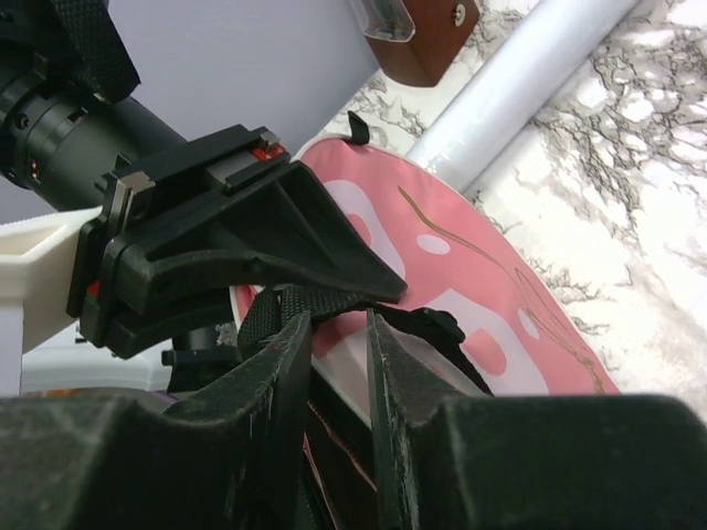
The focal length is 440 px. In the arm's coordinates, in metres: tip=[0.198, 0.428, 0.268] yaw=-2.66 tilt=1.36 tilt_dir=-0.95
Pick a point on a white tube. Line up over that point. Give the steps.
White tube: pixel (519, 88)
Going straight down, the gripper lands at: (523, 407)
Error right in the picture ≈ 0.057 m
Error up in the picture ≈ 0.259 m
Picture right, in the arm's axes = (cos(yaw), sin(yaw)) = (cos(-2.66), sin(-2.66)) = (-0.886, -0.463)
Picture up, in the arm's axes = (-sin(yaw), cos(yaw)) = (0.463, -0.886)
Move = error right · picture right + error up · picture up = 0.057 · (-0.886, -0.463) + 0.259 · (0.463, -0.886) = (0.069, -0.256) m
Goal = tip + move = (0.198, 0.428) + (0.069, -0.256) = (0.267, 0.172) m
Length of the move = √(0.069² + (-0.256)²) = 0.265 m
Lined up already (within 0.02 m)? 0.265 ≥ 0.02, so no
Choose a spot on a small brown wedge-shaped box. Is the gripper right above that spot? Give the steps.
Small brown wedge-shaped box: pixel (425, 50)
Going straight down, the gripper lands at: (523, 407)
Error right in the picture ≈ -0.025 m
Error up in the picture ≈ 0.369 m
Picture right, in the arm's axes = (cos(yaw), sin(yaw)) = (cos(-2.66), sin(-2.66)) = (-0.886, -0.463)
Picture up, in the arm's axes = (-sin(yaw), cos(yaw)) = (0.463, -0.886)
Move = error right · picture right + error up · picture up = -0.025 · (-0.886, -0.463) + 0.369 · (0.463, -0.886) = (0.193, -0.315) m
Goal = tip + move = (0.198, 0.428) + (0.193, -0.315) = (0.391, 0.113) m
Length of the move = √(0.193² + (-0.315)²) = 0.369 m
Lined up (within 0.02 m)? 0.369 ≥ 0.02, so no
